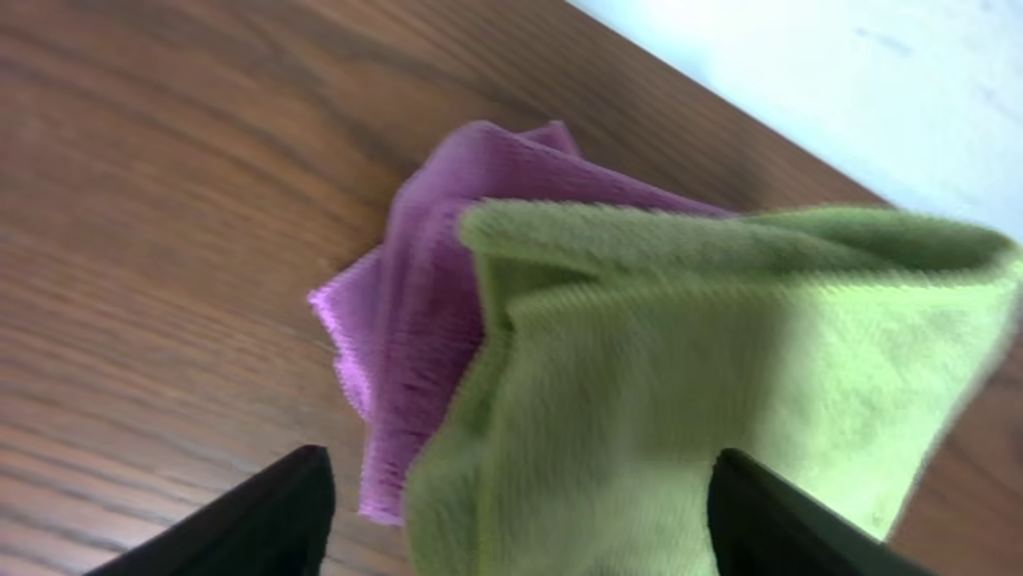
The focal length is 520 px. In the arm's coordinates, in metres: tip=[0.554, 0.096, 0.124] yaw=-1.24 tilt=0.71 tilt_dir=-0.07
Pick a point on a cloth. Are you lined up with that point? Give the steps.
Cloth: pixel (787, 336)
Going straight down, the gripper lands at: (481, 458)
Gap right in the image ≈ 0.060 m
Gap up in the image ≈ 0.026 m
Image right, in the arm's axes = (cos(yaw), sin(yaw)) = (cos(-1.24), sin(-1.24)) = (0.325, -0.946)
Image up, in the arm's axes = (-sin(yaw), cos(yaw)) = (0.946, 0.325)
Move = gap right * image right + gap up * image up = 0.060 * (0.325, -0.946) + 0.026 * (0.946, 0.325) = (0.044, -0.048) m
Target = tip + move = (0.554, 0.096) + (0.044, -0.048) = (0.598, 0.048) m
Distance to move = sqrt(0.044^2 + (-0.048)^2) = 0.065 m
Lined up (within 0.02 m)? 0.065 >= 0.02, so no
